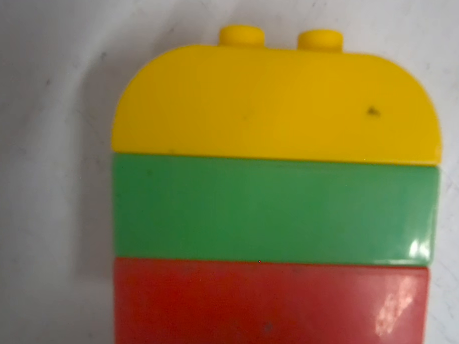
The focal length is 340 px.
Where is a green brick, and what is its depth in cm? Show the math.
Location: (193, 207)
Endpoints: (272, 261), (276, 160)
Apparent size = √((276 - 272)² + (261 - 160)²) = 101 px
Real size ≈ 1.8 cm
Distance = focal length × real size / apparent size = 340 × 1.8 / 101 = 6.1 cm
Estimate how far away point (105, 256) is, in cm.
9.6
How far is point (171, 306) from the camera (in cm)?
6.6
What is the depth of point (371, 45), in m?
0.094
